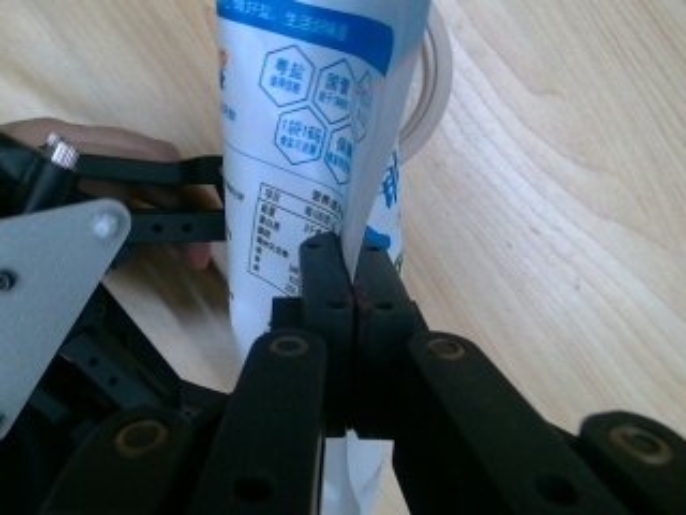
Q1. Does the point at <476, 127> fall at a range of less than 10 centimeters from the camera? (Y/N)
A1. N.

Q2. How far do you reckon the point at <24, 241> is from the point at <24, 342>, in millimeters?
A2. Roughly 23 millimeters.

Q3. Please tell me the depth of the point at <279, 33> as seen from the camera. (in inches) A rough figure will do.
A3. Roughly 4 inches.

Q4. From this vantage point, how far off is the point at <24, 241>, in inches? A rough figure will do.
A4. Roughly 4 inches.

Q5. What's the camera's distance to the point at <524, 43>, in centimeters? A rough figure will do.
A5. Roughly 26 centimeters.

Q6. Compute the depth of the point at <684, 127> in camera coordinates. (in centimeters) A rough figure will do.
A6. Roughly 28 centimeters.

